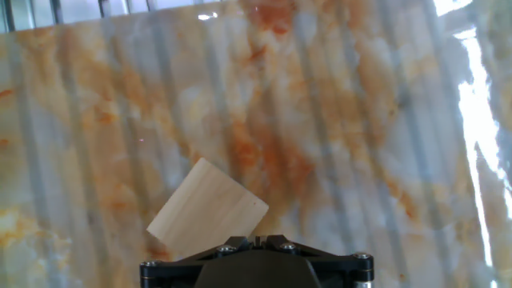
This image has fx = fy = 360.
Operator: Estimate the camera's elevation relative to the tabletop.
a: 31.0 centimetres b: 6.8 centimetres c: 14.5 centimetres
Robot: a
